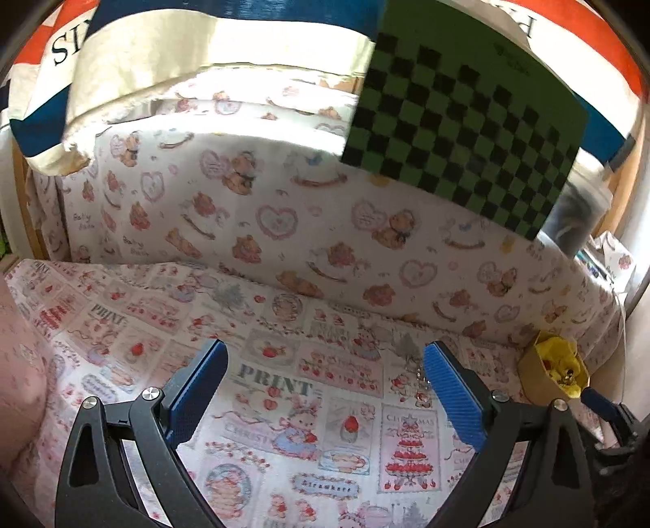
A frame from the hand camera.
Is the surface at <354, 396> or is the surface at <202, 370> the farther one from the camera? Ranking the surface at <354, 396> and the surface at <202, 370> by depth, the farther comes out as the surface at <354, 396>.
In this picture, how far from the camera is the surface at <492, 434>? The estimated depth of the surface at <492, 434> from the camera is 4.9 centimetres.
Does the surface at <172, 454> fall at a range of less than 2.9 centimetres from the camera? No.
Please determine how far apart the surface at <354, 396> and the surface at <202, 370> are. The Euclidean distance from the surface at <354, 396> to the surface at <202, 370> measures 12.8 centimetres.
What's the spatial distance between the surface at <332, 418> and the surface at <445, 324>? The distance from the surface at <332, 418> to the surface at <445, 324> is 16.9 centimetres.
For this image, is the surface at <445, 324> less than 17 centimetres away from the camera? No.
